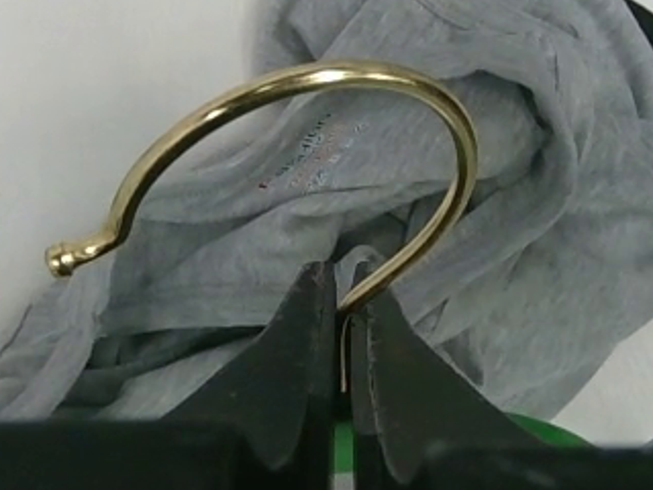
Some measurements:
The distance from the camera to the point at (627, 317) is 291 mm.
The direct distance between the point at (627, 317) and the point at (564, 121) works out to 80 mm.
The image puts the point at (564, 121) at a depth of 260 mm.
From the lens, the point at (313, 103) is about 272 mm away.
In camera coordinates, the point at (535, 117) has a depth of 261 mm.
